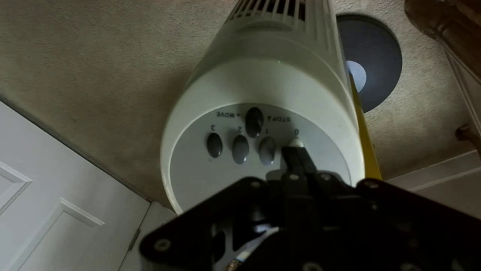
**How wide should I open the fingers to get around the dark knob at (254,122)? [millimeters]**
11

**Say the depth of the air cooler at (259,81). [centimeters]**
16

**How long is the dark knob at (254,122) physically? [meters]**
0.02

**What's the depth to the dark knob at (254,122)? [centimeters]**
16

